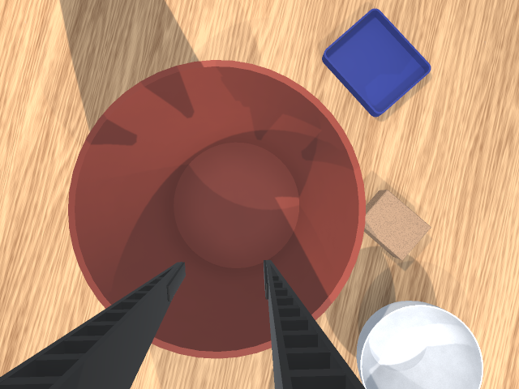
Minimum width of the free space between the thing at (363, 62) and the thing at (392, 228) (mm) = 86
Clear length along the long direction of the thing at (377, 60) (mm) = 94
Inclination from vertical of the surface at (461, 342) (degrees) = 21
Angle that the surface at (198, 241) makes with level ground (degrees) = 0
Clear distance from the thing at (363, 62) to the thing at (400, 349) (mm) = 202
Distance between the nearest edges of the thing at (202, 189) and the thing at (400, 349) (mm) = 91
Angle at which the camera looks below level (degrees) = 88
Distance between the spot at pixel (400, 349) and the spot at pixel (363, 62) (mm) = 329
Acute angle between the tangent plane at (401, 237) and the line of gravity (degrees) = 90
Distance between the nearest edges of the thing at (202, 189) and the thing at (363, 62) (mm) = 106
